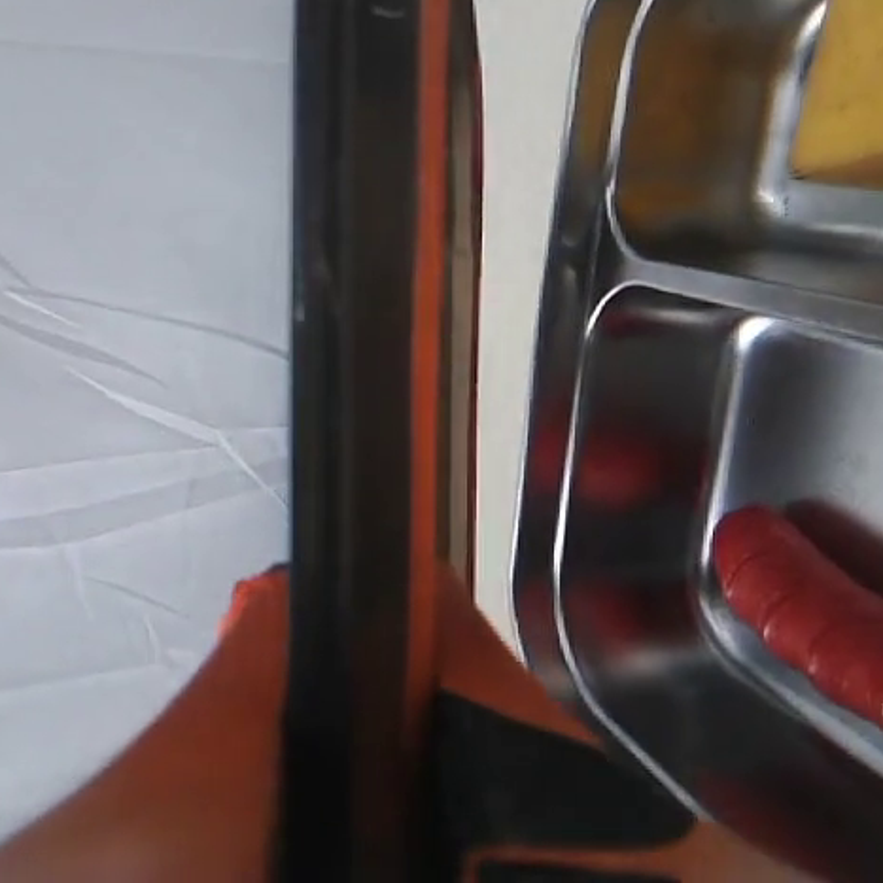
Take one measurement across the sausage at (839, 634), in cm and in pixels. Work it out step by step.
Actual size ≈ 2.4 cm
Edges: (810, 679), (868, 593)
Size in the image = √((868 - 810)² + (679 - 593)²) = 104 px
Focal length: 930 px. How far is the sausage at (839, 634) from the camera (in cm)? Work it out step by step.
Distance from the camera = focal length · actual size / size in the image = 930 · 2.4 / 104 = 21.5 cm
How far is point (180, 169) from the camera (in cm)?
58.7
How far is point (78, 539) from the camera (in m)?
0.618
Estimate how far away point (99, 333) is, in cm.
59.3
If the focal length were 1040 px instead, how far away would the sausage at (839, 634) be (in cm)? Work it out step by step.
Distance from the camera = focal length · actual size / size in the image = 1040 · 2.4 / 104 = 24.0 cm
